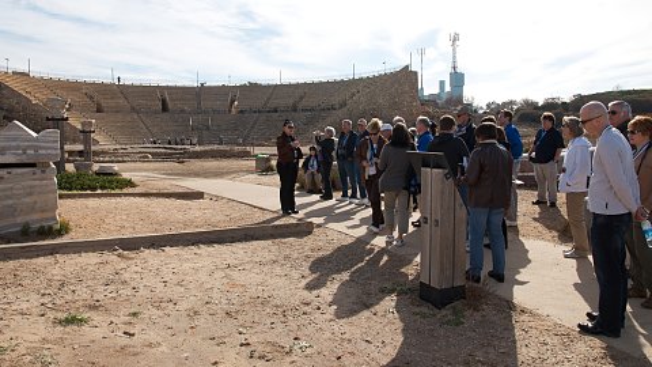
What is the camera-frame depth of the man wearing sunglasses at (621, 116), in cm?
486.3
